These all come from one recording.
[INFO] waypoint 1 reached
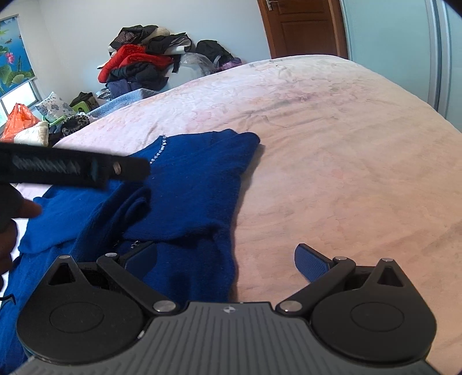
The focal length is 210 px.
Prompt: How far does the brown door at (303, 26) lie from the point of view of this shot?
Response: ~159.9 centimeters

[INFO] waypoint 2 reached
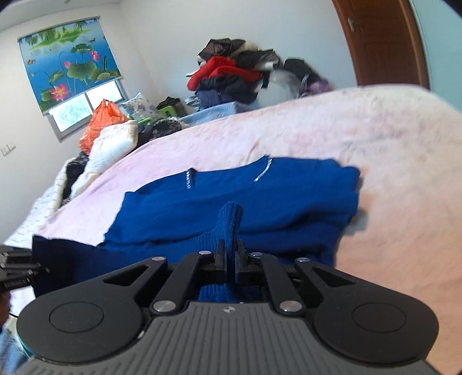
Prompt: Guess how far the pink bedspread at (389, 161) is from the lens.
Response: ~25.1 centimeters

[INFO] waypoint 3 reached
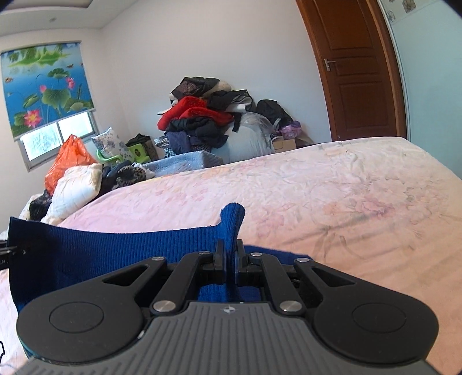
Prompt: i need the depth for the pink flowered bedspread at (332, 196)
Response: ~37.7 centimeters

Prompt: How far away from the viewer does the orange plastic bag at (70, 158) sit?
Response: ~102.7 centimeters

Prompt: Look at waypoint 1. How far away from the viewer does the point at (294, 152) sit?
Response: ~22.5 centimeters

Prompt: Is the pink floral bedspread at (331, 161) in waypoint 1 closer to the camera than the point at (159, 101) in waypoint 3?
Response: yes

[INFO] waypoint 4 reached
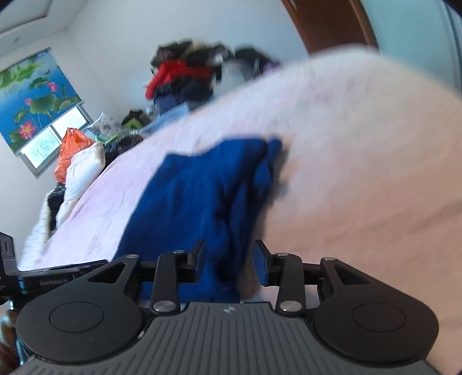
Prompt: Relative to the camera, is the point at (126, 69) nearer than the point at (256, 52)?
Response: no

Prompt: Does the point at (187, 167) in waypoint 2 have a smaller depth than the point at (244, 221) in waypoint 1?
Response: no

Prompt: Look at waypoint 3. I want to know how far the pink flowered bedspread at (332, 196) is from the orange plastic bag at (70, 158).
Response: ~134.4 centimeters

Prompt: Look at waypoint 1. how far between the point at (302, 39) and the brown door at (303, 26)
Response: ~15.6 centimeters

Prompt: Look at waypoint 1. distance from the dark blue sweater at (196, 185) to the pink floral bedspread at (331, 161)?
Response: ~14.0 centimeters

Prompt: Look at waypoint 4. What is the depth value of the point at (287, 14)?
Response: ~155.5 centimeters

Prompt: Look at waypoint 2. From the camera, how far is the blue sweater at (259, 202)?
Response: ~27.3 centimeters

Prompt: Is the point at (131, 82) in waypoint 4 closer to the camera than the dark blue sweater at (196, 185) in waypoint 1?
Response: no

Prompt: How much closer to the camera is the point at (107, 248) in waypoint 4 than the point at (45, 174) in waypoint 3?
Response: 133.0 centimeters

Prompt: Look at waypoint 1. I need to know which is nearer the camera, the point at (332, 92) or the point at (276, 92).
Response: the point at (332, 92)

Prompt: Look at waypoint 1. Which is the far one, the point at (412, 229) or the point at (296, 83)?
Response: the point at (296, 83)

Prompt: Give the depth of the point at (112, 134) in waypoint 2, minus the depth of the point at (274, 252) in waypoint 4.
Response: 77.9 centimeters

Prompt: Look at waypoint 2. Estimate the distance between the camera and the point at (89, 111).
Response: ~209.0 centimeters

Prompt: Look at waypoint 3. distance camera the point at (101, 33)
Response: ~220.3 centimeters

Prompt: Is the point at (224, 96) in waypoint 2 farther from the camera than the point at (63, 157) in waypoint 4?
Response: yes

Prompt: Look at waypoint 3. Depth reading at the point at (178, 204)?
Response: ~55.1 centimeters

